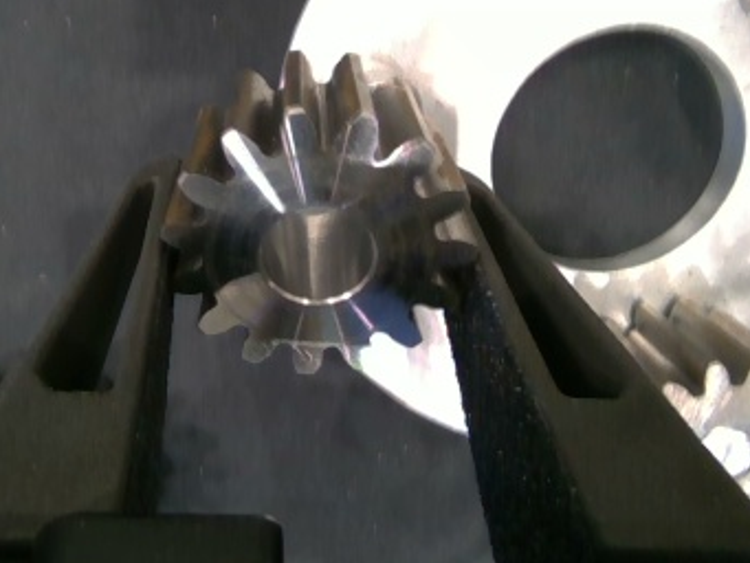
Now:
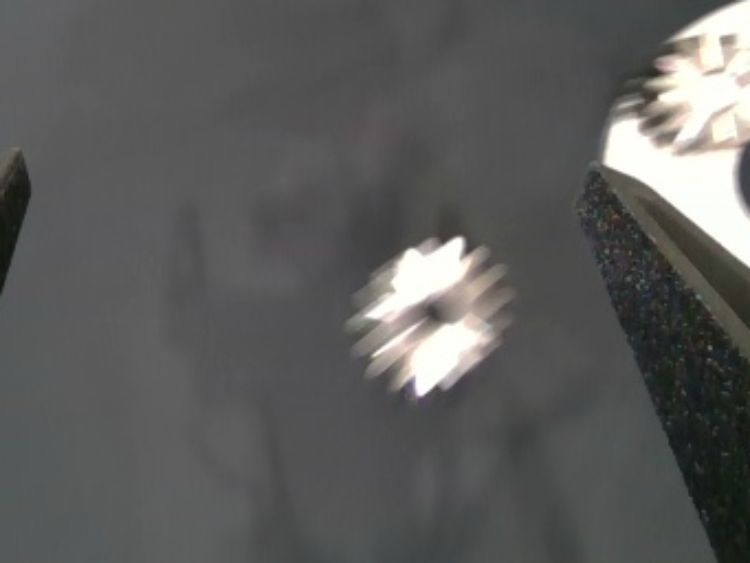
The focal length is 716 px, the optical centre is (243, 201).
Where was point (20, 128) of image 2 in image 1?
out of view
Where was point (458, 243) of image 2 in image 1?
hidden
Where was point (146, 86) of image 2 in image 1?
out of view
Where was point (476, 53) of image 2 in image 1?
out of view
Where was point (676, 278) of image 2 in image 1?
on the gripper
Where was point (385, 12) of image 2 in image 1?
out of view
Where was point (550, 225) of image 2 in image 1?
hidden
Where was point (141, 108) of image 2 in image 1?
out of view
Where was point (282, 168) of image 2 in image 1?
out of view
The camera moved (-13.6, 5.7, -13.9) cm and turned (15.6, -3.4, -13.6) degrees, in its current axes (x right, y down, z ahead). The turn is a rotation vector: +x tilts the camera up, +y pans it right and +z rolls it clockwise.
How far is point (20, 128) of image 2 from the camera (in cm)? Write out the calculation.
In image 1: out of view, so can't triangulate
Depth ~ 31.4 cm
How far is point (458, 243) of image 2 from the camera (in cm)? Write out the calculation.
In image 1: hidden, so can't triangulate
Depth ~ 29.6 cm
